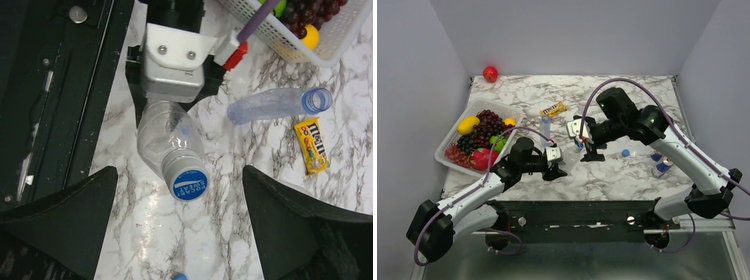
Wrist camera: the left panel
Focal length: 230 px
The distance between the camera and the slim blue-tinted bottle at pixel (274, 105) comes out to 344mm.
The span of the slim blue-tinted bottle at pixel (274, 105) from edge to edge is 44mm.
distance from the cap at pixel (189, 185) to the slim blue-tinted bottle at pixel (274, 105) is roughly 243mm
